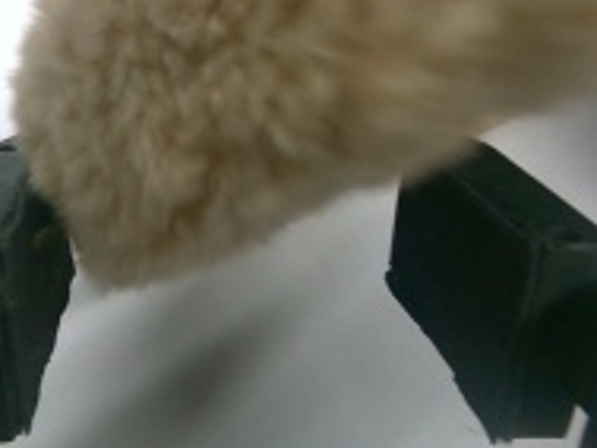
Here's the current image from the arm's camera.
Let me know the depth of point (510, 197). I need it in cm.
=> 9.0 centimetres
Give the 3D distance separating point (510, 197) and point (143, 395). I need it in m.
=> 0.074 metres
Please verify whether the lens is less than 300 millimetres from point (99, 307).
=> yes
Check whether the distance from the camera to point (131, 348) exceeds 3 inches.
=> yes
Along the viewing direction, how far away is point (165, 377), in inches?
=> 5.0 inches
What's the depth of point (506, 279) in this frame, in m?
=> 0.085 metres
